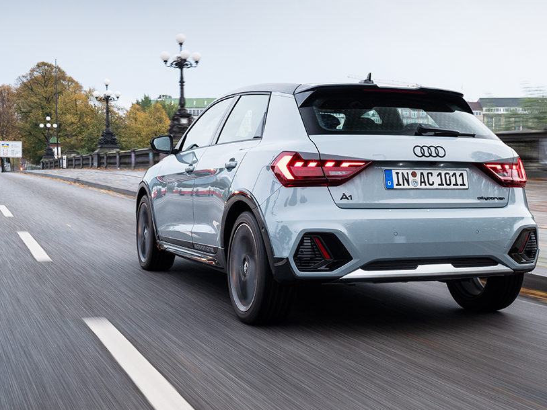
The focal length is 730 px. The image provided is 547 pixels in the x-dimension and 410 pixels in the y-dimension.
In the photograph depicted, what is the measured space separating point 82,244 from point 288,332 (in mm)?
5266

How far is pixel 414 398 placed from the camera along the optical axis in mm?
3260

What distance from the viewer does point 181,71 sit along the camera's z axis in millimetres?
28574

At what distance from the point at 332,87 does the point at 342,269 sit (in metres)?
1.19

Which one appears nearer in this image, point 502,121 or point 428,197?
point 428,197

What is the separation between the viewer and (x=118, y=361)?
3.85m

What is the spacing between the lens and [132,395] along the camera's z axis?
3.29 m

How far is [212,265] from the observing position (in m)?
5.46

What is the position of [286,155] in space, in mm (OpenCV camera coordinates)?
(76, -296, 4342)

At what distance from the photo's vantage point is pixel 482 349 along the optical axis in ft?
13.5

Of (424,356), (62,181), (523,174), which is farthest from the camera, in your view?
(62,181)

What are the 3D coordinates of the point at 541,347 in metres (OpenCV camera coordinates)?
(1.55, 0.82, 4.19)

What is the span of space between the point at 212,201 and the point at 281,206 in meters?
1.13

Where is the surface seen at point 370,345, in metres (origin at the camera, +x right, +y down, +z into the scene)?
(0.56, 0.81, 4.21)

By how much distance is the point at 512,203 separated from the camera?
4.62 meters

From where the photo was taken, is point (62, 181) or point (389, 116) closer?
point (389, 116)

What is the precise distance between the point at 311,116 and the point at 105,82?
142ft

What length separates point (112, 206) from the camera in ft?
52.5

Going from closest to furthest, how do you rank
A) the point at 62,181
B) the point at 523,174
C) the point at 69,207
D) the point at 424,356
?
1. the point at 424,356
2. the point at 523,174
3. the point at 69,207
4. the point at 62,181

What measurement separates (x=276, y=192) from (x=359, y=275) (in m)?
0.70

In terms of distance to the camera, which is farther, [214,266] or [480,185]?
[214,266]

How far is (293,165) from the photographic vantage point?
4280 mm

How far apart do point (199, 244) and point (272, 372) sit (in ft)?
6.91
